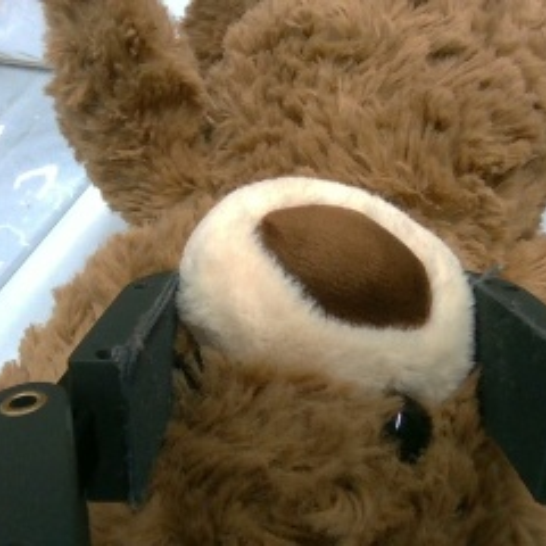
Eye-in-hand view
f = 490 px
1. the depth at the cream muzzle? No need to be exact. Tell me briefly.
The depth is 10 cm.
2. In the real world, how wide is the cream muzzle? No need to be exact. Tell me briefly.
Best guess: 6 cm.
3. distance from camera to the bear? No need to be exact. Tell me briefly.
Looks like 16 cm.
